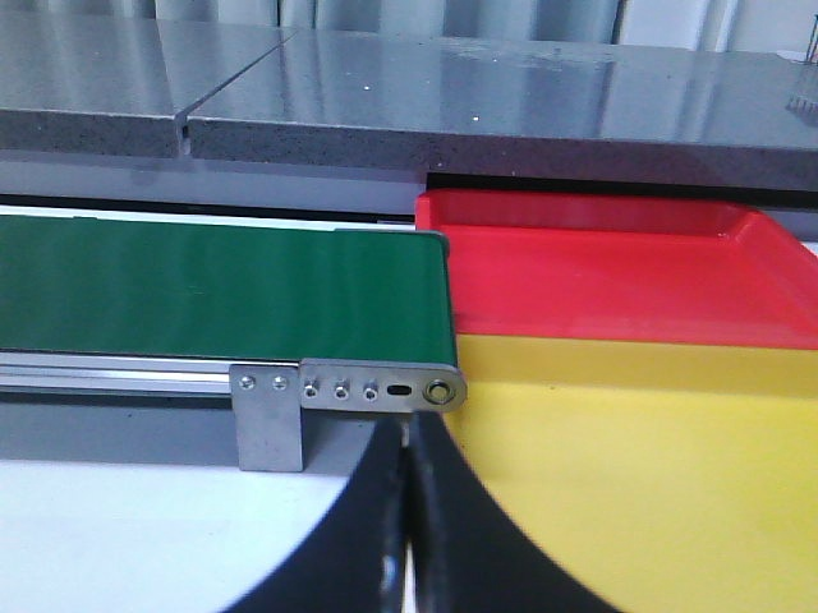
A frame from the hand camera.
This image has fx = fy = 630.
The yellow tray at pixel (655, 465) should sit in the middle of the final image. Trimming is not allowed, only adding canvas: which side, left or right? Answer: Right
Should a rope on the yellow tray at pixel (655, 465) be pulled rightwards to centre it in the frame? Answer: No
